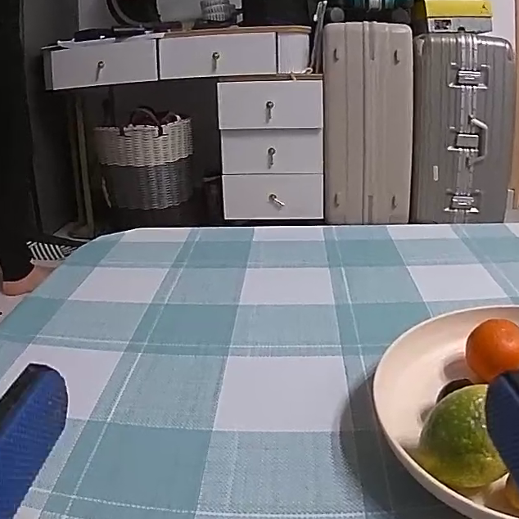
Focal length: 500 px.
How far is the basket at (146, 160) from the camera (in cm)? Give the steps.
Physical size ≈ 41.4 cm
Edges: (142, 108), (145, 209)
Size in the image = √((145 − 142)² + (209 − 108)²) = 101 px
Distance from the camera = focal length × physical size / size in the image = 500 × 41.4 / 101 = 205.0 cm
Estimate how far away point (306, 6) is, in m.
1.796
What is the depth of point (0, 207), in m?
1.504
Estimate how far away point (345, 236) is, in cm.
62.8
